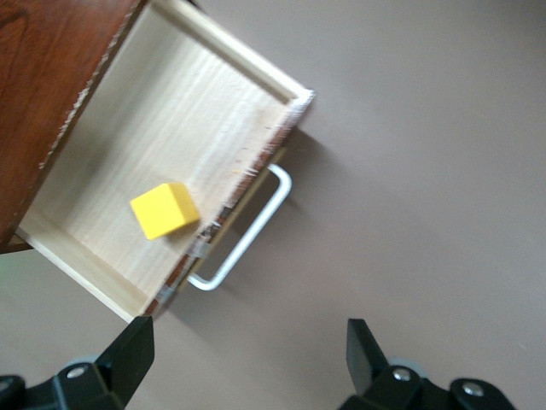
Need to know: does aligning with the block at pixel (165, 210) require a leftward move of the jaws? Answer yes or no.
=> Yes
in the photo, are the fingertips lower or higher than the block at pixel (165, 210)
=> Lower
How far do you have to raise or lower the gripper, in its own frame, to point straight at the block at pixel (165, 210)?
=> 1.3 inches up
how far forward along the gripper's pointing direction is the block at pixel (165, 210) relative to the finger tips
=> 7.9 inches
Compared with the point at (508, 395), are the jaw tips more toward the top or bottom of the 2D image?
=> Top
